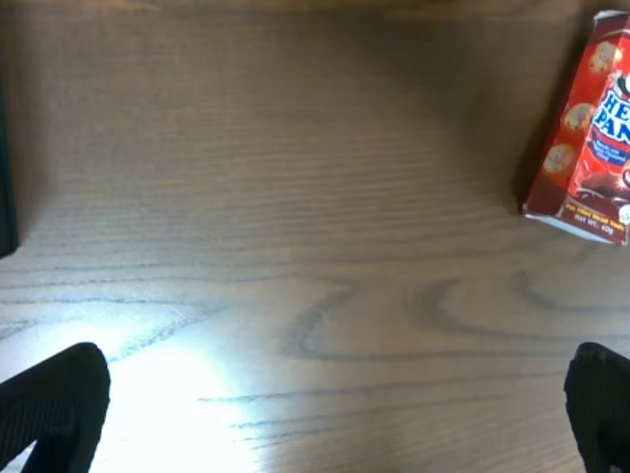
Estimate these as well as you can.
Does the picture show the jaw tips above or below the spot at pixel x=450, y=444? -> The jaw tips appear above the spot at pixel x=450, y=444 in the picture.
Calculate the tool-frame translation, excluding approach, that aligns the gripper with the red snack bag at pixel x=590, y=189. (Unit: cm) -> It's 16.6 centimetres right and 4.4 centimetres down.
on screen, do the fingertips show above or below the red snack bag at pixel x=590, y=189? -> The fingertips appear below the red snack bag at pixel x=590, y=189 in the image.
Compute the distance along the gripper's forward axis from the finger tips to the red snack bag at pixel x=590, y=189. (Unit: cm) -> Approx. 21.5 centimetres.
